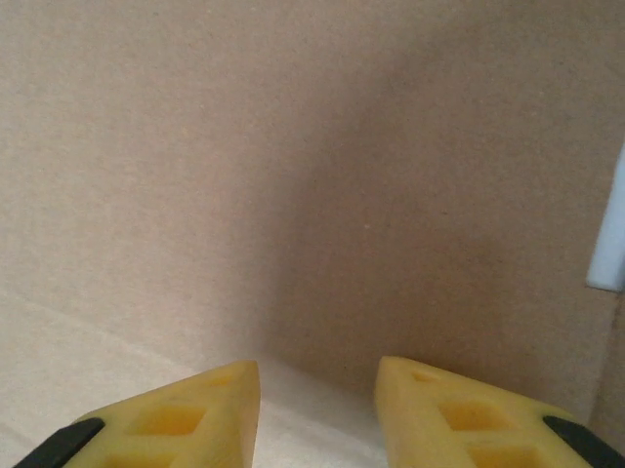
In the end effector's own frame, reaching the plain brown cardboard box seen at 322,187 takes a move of 0 centimeters right, 4 centimeters up and 3 centimeters forward.
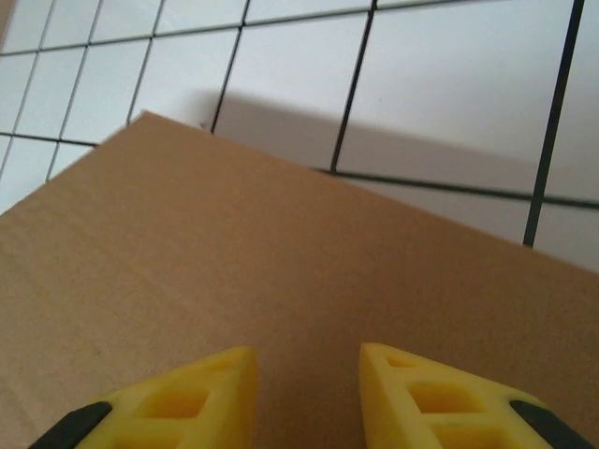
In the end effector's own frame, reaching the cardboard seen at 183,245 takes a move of 5 centimeters left, 1 centimeter up and 5 centimeters forward.
